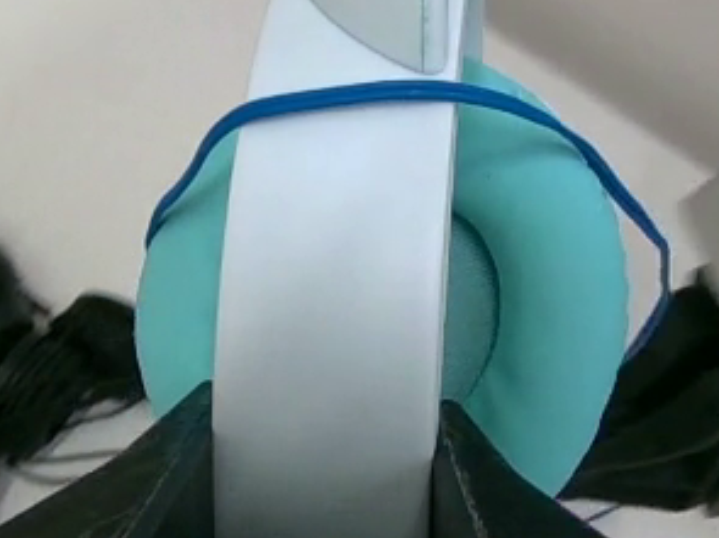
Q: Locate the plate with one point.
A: No plate in view, so I can't say.
